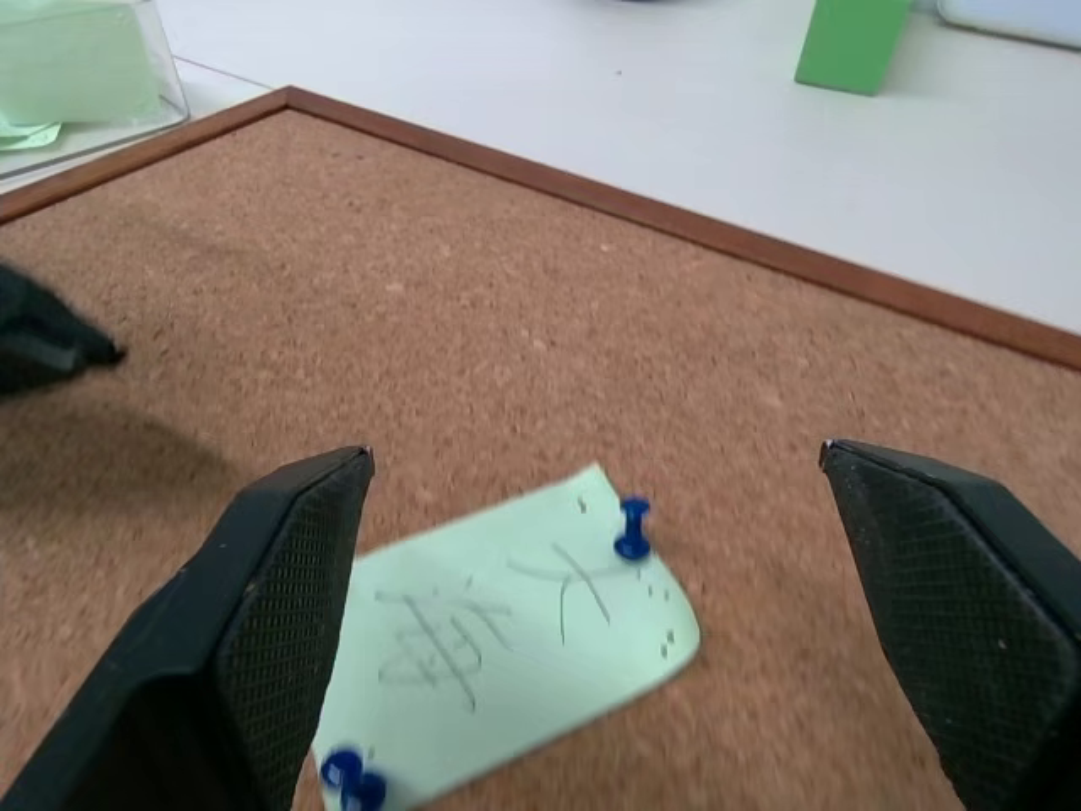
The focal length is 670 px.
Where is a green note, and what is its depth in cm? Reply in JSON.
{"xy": [853, 34], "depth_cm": 34.7}
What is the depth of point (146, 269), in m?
0.216
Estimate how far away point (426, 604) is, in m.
0.133
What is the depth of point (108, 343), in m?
0.120
